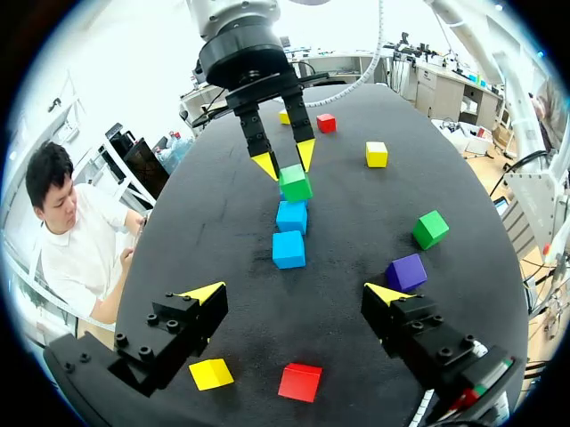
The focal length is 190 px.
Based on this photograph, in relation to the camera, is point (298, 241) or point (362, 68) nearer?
point (298, 241)

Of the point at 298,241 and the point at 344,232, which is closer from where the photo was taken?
the point at 298,241

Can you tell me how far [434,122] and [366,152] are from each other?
71.86 inches

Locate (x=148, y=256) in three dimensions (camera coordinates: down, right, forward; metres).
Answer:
(0.071, -0.264, 0.260)

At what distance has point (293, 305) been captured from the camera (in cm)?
18.0

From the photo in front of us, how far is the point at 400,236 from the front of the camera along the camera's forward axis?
199 mm

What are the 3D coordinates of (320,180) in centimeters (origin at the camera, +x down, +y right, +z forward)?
(-5.7, 4.0, 28.0)

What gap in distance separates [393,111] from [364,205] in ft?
1.143

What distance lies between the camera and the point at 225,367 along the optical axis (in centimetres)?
14.1

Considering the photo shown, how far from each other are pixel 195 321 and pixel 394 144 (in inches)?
15.10

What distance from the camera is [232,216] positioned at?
0.272m

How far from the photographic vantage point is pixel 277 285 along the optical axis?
197 mm

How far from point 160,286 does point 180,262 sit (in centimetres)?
5.4

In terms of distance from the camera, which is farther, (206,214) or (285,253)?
(206,214)

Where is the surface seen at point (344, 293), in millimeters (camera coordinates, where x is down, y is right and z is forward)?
(78, 52, 177)

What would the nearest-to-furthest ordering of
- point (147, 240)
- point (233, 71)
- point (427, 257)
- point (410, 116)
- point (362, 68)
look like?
point (233, 71) < point (427, 257) < point (147, 240) < point (410, 116) < point (362, 68)

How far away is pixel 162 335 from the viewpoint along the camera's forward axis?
0.151ft

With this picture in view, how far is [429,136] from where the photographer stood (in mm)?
303

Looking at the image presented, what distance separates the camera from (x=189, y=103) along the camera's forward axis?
2.164m

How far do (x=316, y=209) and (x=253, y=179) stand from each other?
13.2 cm

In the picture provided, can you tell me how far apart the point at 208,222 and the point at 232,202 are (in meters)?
0.050

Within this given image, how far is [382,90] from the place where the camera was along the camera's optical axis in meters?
0.500

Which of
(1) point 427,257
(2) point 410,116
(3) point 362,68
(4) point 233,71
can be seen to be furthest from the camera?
(3) point 362,68
